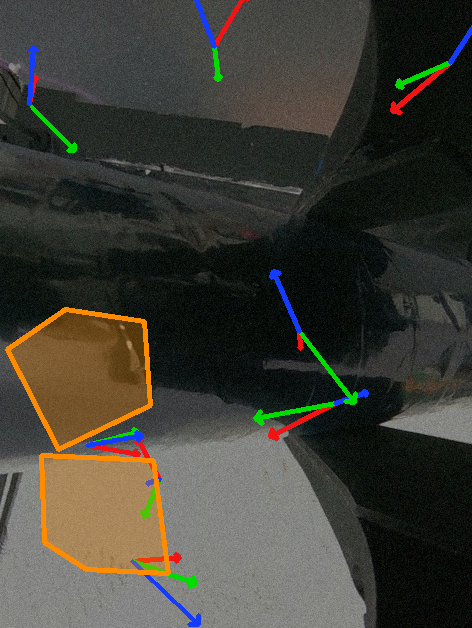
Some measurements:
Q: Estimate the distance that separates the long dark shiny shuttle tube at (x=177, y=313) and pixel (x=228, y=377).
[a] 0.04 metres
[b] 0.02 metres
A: b
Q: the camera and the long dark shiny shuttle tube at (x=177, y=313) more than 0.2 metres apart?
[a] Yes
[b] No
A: b
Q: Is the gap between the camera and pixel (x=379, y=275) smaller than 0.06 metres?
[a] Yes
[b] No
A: b
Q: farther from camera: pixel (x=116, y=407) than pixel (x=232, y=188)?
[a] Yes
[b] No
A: b
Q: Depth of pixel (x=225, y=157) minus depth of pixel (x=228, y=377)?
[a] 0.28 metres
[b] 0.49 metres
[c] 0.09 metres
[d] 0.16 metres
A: a
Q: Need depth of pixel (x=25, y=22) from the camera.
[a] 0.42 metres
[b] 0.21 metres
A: a
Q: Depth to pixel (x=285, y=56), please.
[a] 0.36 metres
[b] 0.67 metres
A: a
